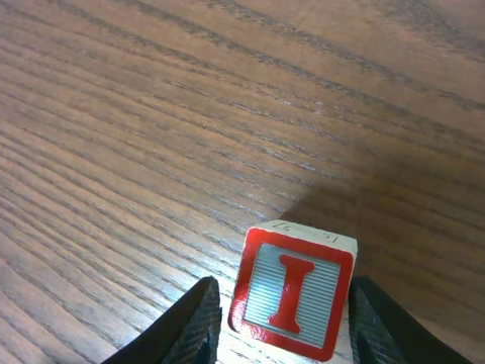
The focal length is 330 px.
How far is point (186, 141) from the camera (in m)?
0.13
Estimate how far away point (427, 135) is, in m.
0.11
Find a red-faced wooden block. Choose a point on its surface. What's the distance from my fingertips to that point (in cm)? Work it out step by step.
Where the fingertips would meet: at (279, 301), depth ≈ 9.5 cm
Red-faced wooden block: at (295, 273), depth ≈ 8.2 cm
Forward = object depth - fingertip depth = 8.2 - 9.5 = -1.3 cm
Right of the fingertips ≈ 0.4 cm
Down from the fingertips ≈ -1.2 cm
Distance = √(forward² + right² + down²) = √((-1.3)² + 0.4² + (-1.2)²) = 1.8 cm
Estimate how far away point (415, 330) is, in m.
0.06
